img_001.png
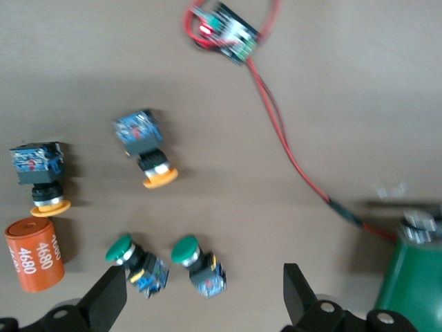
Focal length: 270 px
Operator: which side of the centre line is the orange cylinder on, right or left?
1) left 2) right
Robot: 1
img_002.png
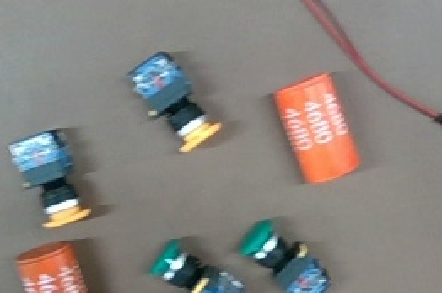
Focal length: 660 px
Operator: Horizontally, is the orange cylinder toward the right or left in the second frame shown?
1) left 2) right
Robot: 2
